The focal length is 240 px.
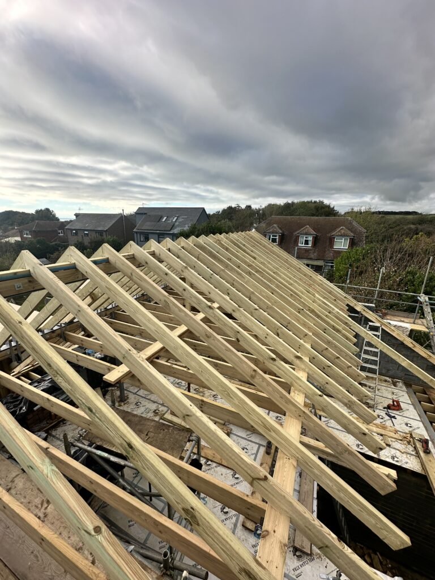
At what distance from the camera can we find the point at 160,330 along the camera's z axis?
2582mm

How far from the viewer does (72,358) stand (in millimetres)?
3699

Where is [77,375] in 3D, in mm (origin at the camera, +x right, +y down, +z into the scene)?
(-1106, 677, 1915)

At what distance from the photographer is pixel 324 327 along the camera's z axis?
448 cm

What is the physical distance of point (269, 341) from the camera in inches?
131

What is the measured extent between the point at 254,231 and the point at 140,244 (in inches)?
1031

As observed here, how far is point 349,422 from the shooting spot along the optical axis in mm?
2705

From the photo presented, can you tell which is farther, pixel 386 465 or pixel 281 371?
pixel 386 465

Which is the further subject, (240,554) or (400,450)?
(400,450)

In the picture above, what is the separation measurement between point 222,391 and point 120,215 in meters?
38.2

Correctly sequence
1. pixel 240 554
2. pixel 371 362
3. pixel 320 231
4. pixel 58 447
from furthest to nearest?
pixel 320 231 > pixel 371 362 > pixel 58 447 > pixel 240 554

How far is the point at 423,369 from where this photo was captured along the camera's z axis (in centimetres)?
837

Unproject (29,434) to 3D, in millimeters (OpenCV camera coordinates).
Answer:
(-1556, 1199, 2012)

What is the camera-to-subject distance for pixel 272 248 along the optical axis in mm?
8914

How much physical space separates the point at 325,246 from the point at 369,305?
15.1 meters

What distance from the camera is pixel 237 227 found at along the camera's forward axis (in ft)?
132

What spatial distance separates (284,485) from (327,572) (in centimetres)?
281

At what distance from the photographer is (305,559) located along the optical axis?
134 inches

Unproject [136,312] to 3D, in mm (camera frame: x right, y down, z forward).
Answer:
(-908, 250, 2711)

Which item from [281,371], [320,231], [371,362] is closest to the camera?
[281,371]

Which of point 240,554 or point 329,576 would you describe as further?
point 329,576

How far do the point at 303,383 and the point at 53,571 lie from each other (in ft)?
9.46

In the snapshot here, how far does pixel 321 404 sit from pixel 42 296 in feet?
13.3
